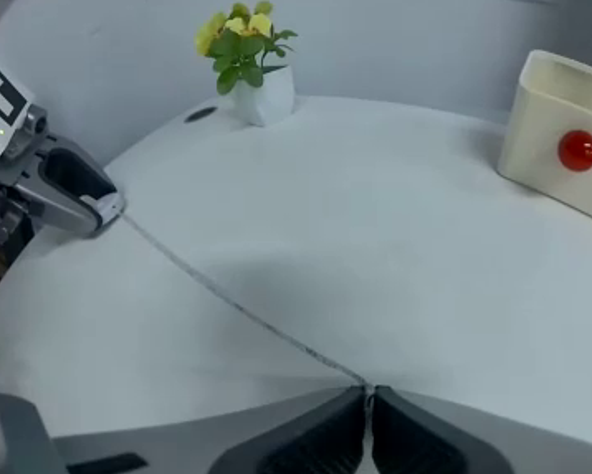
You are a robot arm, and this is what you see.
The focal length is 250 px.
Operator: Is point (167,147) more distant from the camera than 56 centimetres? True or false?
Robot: False
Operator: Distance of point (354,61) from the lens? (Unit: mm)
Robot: Approximately 544 millimetres
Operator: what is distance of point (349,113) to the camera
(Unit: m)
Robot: Approximately 0.323 metres
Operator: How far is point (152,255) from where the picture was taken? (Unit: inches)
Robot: Approximately 8.5 inches
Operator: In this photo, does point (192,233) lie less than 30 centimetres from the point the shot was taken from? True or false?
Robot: True
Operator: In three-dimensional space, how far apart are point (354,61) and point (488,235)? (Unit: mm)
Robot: Approximately 590 millimetres
